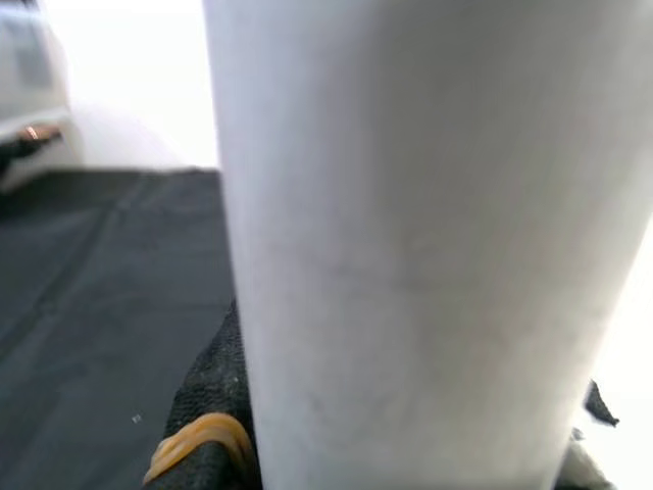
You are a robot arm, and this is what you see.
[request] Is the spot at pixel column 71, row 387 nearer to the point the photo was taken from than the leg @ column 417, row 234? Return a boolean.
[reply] false
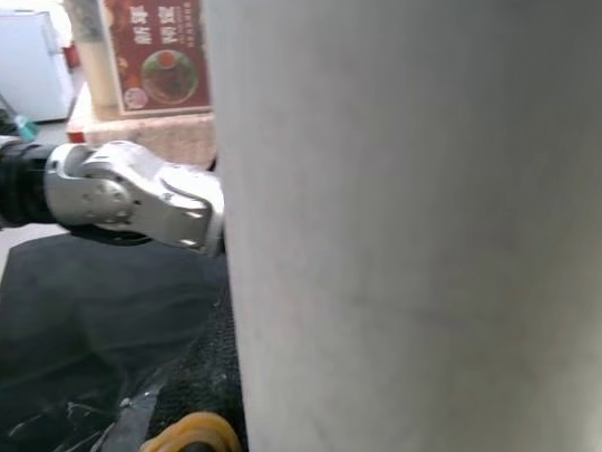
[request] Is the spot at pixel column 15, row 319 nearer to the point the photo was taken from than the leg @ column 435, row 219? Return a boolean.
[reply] false
